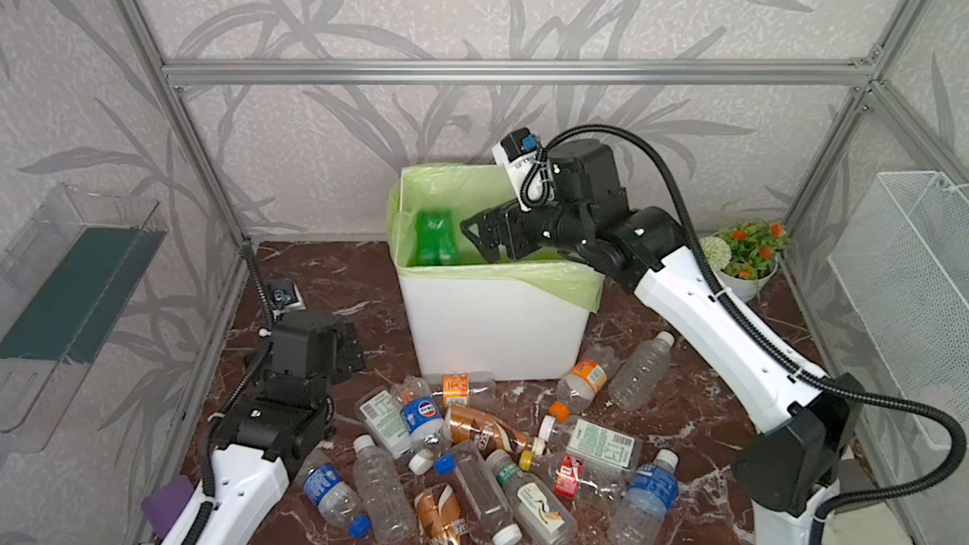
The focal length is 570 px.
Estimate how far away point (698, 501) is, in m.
0.878
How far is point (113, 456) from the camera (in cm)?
87.4
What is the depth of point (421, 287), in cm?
79.1
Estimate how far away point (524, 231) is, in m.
0.701
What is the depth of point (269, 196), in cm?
119.6
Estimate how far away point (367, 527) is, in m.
0.817
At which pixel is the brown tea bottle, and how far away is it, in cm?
(464, 421), 89.8 cm
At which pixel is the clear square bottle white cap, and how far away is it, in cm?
(484, 489), 81.6 cm
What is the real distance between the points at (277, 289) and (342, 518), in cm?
38.7
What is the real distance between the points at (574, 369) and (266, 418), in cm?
56.4
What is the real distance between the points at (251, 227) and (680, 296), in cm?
101.5
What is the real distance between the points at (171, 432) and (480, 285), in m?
0.645
